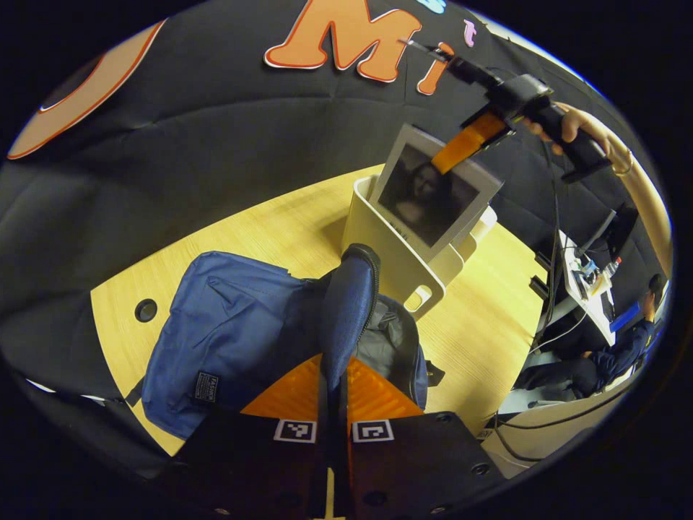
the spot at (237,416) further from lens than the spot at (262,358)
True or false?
false

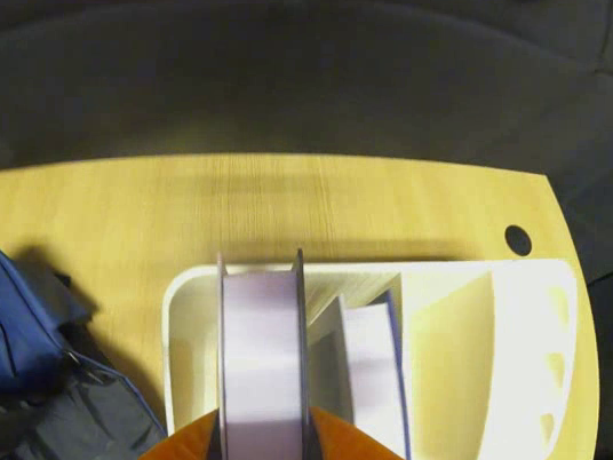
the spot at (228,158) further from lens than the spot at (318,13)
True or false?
true

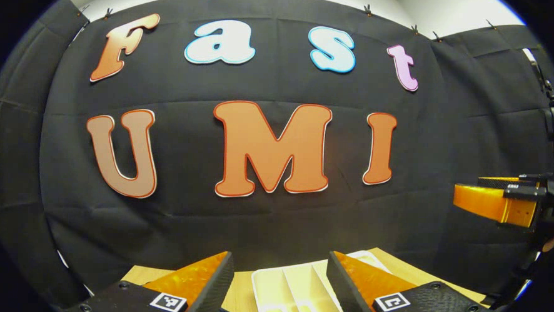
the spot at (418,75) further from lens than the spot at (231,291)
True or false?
true

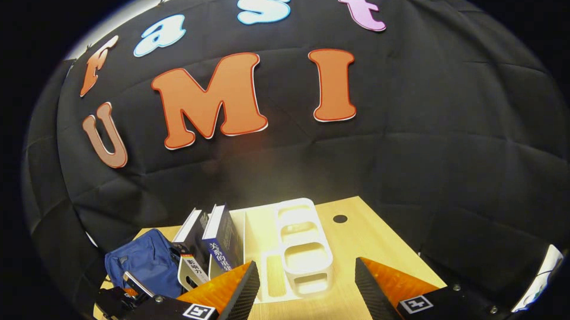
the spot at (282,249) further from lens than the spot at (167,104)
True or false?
false

